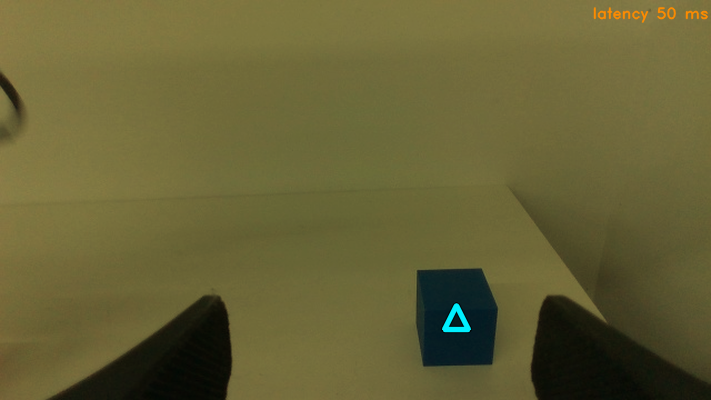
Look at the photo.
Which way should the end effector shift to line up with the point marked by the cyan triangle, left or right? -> right
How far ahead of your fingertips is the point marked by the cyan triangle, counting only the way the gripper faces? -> 194 millimeters
